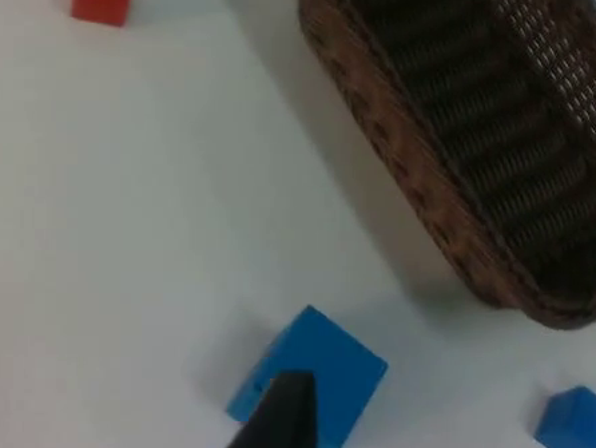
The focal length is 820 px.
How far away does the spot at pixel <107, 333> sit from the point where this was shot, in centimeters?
39.8 centimeters from the camera.
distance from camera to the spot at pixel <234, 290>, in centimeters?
I'd say 42.9 centimeters.
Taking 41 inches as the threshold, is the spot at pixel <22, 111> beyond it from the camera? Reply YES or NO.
NO
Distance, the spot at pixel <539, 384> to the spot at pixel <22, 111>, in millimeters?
Estimated: 319 millimeters.
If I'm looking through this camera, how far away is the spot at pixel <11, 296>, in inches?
Around 15.4 inches.
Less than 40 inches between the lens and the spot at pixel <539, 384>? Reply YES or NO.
YES
